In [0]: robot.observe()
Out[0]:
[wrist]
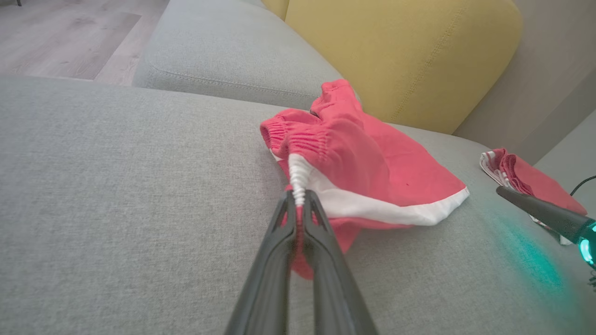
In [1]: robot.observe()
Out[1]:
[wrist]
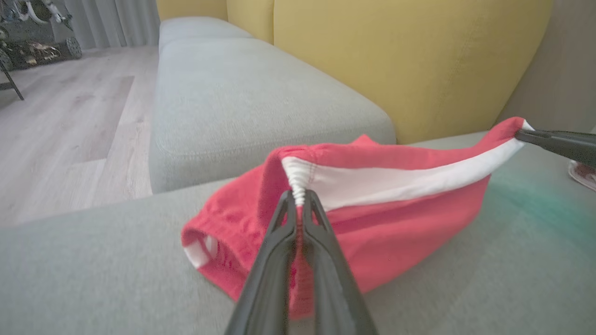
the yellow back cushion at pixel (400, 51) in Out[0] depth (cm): 58.7
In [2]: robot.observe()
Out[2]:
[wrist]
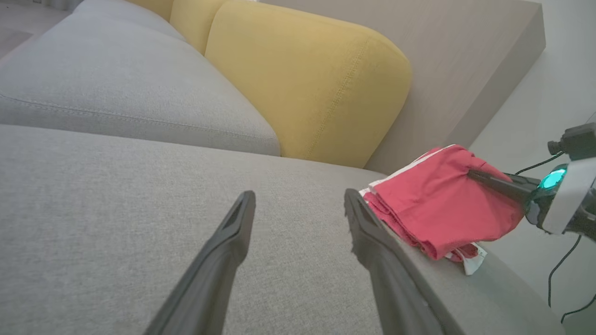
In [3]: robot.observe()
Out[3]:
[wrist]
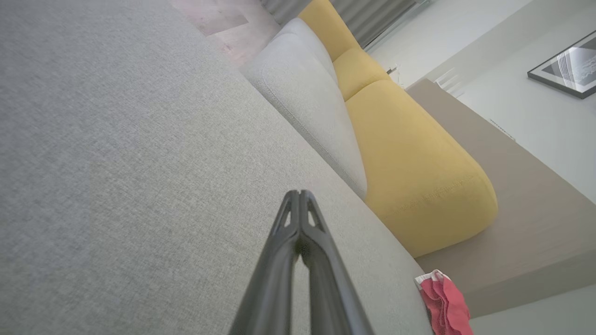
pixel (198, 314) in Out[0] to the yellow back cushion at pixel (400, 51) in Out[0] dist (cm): 69.8
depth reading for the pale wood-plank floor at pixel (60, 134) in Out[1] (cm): 103.4
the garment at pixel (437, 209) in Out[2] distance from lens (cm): 32.0
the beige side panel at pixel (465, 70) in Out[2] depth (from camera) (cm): 61.3
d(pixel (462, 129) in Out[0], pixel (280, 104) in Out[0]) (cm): 62.5
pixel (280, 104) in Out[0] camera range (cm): 52.5
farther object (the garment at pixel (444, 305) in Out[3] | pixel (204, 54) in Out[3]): garment at pixel (444, 305) in Out[3]
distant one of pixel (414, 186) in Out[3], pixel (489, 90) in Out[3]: pixel (489, 90) in Out[3]
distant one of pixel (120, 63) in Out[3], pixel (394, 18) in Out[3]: pixel (394, 18) in Out[3]
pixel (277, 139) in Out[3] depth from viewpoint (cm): 35.2
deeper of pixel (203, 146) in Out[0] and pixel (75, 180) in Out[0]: pixel (203, 146) in Out[0]
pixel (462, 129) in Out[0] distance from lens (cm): 74.0
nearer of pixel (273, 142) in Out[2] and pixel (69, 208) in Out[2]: pixel (69, 208) in Out[2]
